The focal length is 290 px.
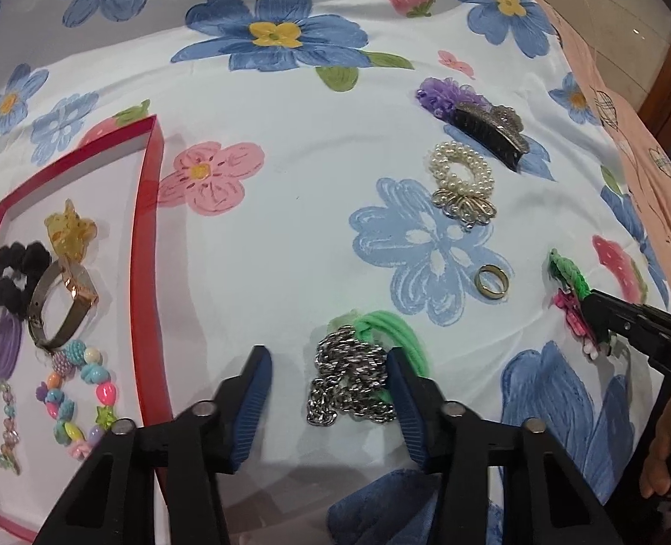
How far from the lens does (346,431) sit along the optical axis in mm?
111

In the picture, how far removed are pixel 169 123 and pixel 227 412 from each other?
243 millimetres

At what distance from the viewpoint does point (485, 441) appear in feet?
0.20

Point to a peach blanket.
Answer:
(634, 126)

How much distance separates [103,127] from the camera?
0.19 meters

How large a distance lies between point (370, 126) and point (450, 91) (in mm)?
129

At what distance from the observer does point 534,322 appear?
14.7 centimetres

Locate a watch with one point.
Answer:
[62,310]

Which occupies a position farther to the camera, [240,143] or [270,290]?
[240,143]

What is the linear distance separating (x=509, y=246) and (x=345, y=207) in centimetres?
12.2

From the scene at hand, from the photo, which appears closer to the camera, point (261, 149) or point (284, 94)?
point (261, 149)

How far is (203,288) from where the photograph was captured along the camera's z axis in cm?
13.8

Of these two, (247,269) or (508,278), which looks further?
(508,278)

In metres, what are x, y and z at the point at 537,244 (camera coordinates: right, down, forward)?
(0.159, -0.023, 0.188)

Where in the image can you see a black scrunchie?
(10, 272)

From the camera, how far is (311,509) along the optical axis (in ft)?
0.29

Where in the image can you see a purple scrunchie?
(440, 98)

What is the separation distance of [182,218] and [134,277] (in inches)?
2.40

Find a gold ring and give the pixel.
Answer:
(491,281)

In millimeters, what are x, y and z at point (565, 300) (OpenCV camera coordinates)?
(160, 18, 154)

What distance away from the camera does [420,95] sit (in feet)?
0.92

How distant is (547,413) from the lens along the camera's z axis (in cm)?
11.0

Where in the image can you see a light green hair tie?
[406,337]
